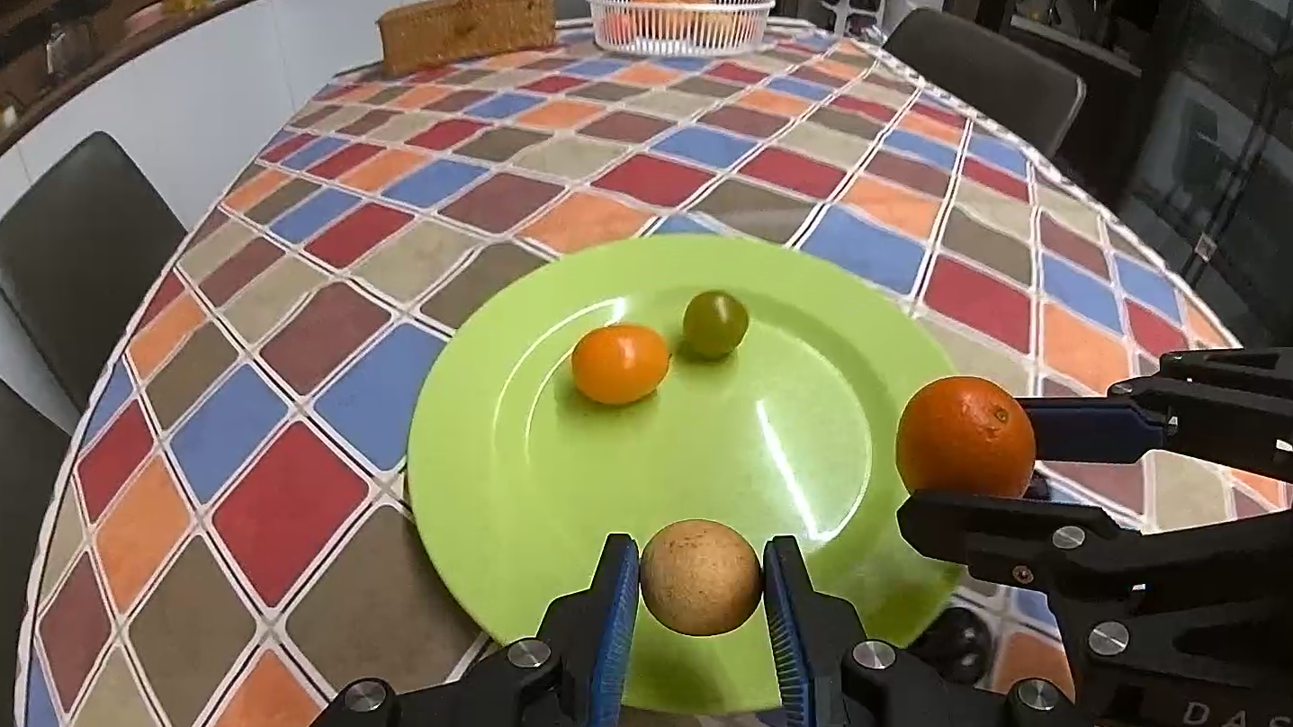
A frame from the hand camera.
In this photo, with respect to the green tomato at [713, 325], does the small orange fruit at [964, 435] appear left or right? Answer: Right.
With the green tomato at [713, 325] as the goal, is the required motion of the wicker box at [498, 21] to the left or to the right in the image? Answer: Right.
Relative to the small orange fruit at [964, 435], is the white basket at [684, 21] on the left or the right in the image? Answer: Left.
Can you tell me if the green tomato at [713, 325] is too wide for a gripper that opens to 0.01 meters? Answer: Yes.
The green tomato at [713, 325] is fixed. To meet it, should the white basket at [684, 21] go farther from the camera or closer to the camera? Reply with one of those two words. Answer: Closer.
